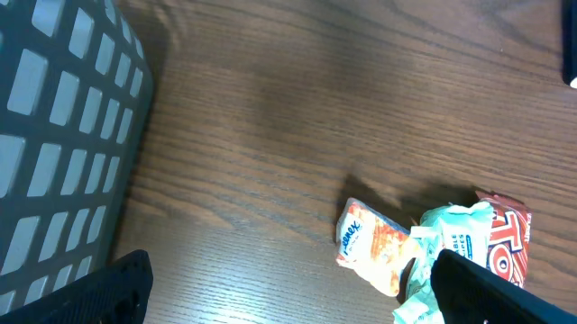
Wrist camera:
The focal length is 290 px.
Question: Would a 60mm advance of the TCP along its approach vector fall short of the red snack packet seen at (508, 256)? True or false?
Answer: True

Question: Before grasping the red snack packet seen at (508, 256), should you move the gripper right? True or false?
Answer: True

